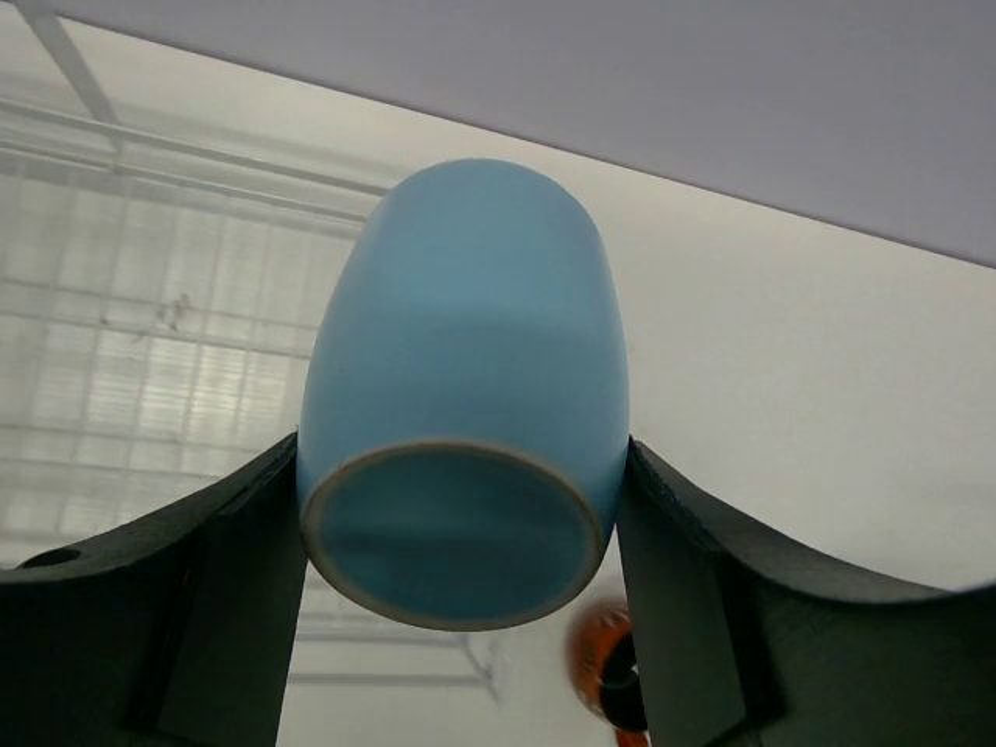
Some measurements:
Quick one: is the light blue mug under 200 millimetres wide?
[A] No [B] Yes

[B] Yes

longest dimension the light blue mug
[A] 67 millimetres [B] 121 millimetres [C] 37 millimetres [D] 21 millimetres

[B] 121 millimetres

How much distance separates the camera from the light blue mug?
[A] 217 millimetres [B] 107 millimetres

[B] 107 millimetres

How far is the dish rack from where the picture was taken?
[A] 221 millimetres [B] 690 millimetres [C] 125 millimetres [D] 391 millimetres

[D] 391 millimetres

